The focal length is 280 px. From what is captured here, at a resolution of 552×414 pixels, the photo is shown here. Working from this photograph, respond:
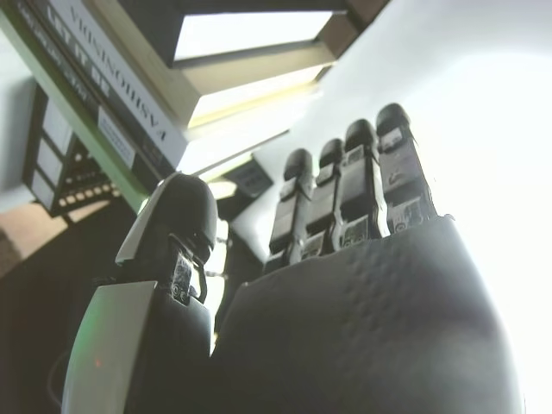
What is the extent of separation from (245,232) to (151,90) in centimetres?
52.5

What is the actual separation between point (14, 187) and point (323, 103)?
557 millimetres

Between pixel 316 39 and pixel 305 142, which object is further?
pixel 305 142

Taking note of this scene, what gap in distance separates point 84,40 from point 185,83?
0.103 m

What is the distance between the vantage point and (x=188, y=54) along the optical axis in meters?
0.159

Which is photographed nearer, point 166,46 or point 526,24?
point 166,46

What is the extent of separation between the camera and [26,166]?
0.459m

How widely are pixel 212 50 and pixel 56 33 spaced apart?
15.4 centimetres

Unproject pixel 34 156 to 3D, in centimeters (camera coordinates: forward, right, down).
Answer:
(43.4, -40.7, -9.9)

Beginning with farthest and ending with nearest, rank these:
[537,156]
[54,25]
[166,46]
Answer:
[537,156] > [54,25] > [166,46]

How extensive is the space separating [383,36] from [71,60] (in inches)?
12.78

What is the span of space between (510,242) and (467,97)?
20.7cm

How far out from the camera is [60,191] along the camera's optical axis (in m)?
0.445

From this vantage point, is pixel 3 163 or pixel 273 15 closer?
pixel 273 15

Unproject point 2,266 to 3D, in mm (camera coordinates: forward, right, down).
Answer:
(1530, -1625, 261)

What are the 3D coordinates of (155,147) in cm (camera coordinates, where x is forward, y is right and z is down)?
(20.9, -10.2, -5.3)

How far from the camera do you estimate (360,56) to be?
36.6 centimetres

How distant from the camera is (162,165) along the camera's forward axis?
0.215 meters

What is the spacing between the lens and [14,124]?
38.1 cm

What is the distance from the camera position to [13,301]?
705mm

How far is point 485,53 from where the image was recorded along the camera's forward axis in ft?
0.983

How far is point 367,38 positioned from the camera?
0.352 m

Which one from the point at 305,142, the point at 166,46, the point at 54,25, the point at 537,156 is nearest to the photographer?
the point at 166,46
